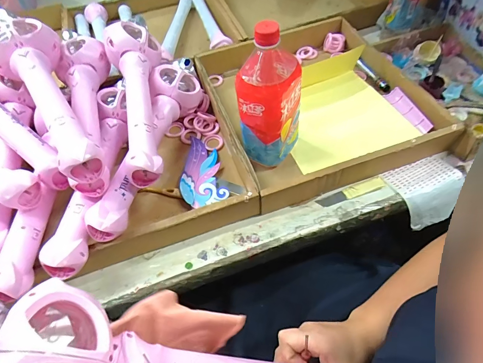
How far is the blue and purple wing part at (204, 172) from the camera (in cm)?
51.9
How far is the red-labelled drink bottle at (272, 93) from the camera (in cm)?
45.3
